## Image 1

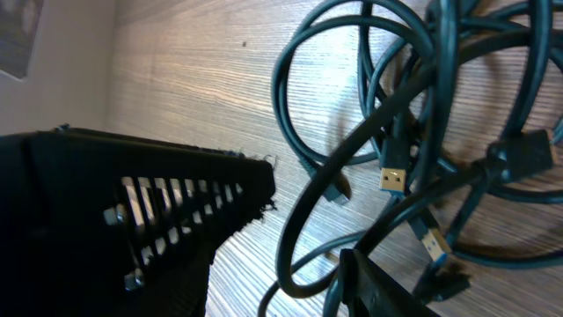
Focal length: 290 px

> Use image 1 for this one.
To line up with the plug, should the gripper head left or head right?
right
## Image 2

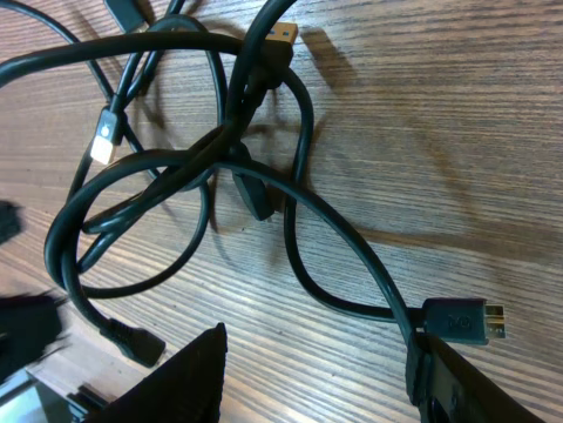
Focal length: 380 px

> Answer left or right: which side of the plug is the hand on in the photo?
left
